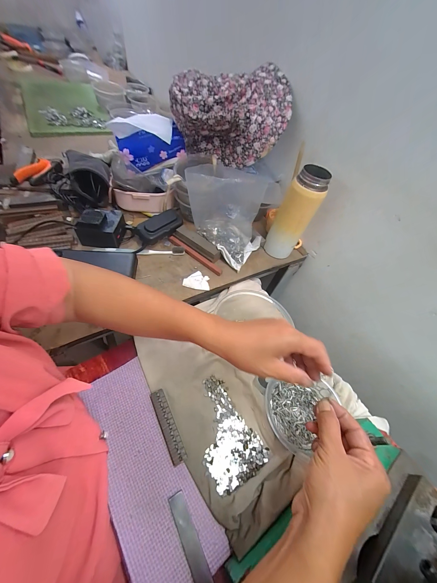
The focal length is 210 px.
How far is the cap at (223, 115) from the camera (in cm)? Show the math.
Opposite edges: (170, 109), (292, 109)
Actual size ≈ 26.7 cm
Size in pixels = 292 - 170 = 122 px
Distance from the camera = focal length × actual size / size in pixels = 210 × 26.7 / 122 = 46.0 cm
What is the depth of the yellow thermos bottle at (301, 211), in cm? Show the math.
Opposite edges: (321, 166), (271, 256)
Actual size ≈ 21.8 cm
Size in pixels = √((321 - 271)² + (256 - 166)²) = 103 px
Distance from the camera = focal length × actual size / size in pixels = 210 × 21.8 / 103 = 44.4 cm
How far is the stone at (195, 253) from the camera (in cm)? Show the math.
Opposite edges: (169, 236), (222, 274)
Actual size ≈ 14.2 cm
Size in pixels = √((222 - 169)² + (274 - 236)²) = 65 px
Distance from the camera = focal length × actual size / size in pixels = 210 × 14.2 / 65 = 45.9 cm
